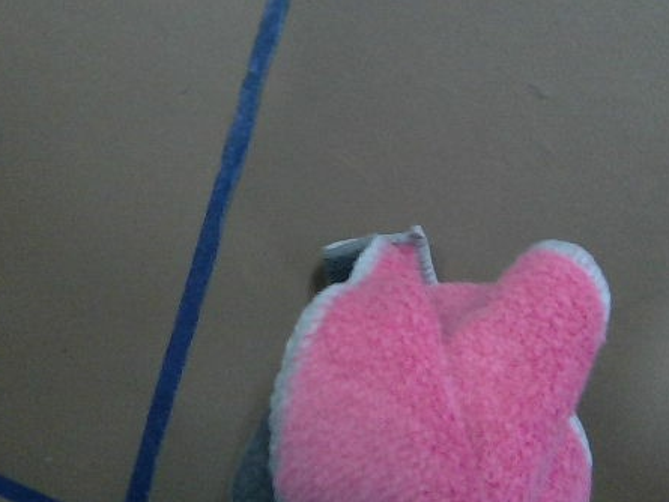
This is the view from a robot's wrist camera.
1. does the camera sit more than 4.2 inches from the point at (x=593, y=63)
Yes.
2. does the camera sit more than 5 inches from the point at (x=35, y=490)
Yes.
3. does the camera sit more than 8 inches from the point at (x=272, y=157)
Yes.
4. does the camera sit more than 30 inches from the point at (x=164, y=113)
No.
